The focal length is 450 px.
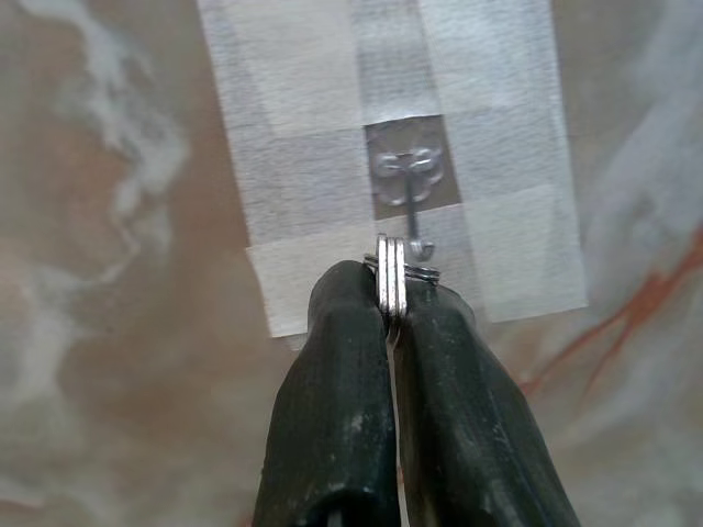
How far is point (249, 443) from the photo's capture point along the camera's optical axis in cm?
14.2

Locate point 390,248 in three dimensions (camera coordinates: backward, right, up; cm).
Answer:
(-9.9, 0.8, 0.2)

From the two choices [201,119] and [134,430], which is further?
[134,430]

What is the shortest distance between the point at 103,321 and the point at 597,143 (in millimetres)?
151

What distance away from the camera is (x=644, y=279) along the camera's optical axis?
5.80 inches

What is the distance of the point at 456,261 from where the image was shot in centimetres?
13.4

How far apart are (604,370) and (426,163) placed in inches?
3.98

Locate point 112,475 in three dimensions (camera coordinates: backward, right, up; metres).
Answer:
(-0.138, -0.077, -0.069)

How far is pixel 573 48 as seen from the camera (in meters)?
0.12

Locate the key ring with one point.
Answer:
[389, 276]

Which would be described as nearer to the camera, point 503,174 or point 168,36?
point 168,36

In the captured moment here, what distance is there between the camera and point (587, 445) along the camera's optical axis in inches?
6.54

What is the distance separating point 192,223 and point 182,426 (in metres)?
0.07

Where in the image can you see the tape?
(296, 187)

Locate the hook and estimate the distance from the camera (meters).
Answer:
[413, 209], 0.127 meters

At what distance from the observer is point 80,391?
12.8 centimetres

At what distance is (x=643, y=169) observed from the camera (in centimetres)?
13.5

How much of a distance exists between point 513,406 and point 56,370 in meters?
0.12

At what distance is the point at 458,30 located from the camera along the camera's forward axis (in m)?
0.12
